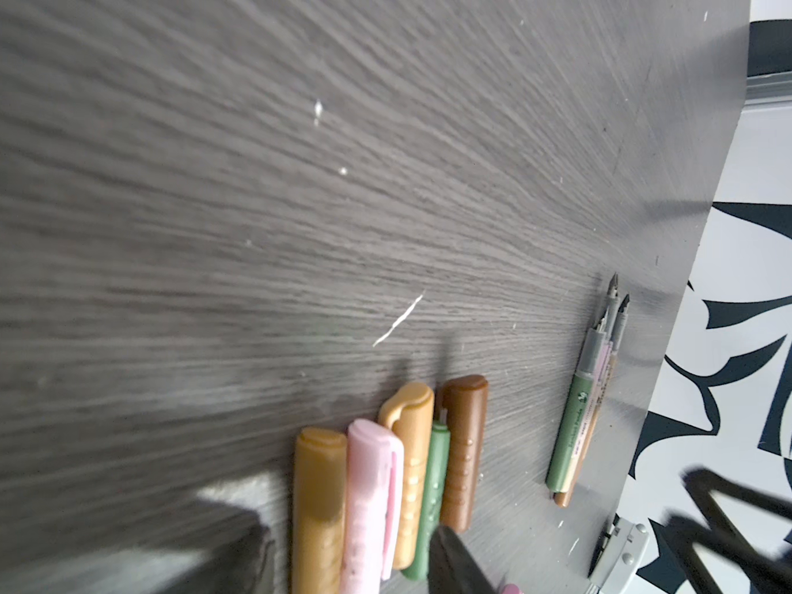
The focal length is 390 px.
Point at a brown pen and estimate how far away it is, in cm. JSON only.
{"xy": [320, 445], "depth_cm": 8.9}
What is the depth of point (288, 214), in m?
0.080
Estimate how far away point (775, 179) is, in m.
0.564
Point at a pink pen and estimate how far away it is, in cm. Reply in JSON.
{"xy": [374, 454], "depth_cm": 10.4}
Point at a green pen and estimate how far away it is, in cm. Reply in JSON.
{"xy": [439, 433], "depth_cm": 12.5}
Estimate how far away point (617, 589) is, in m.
0.540
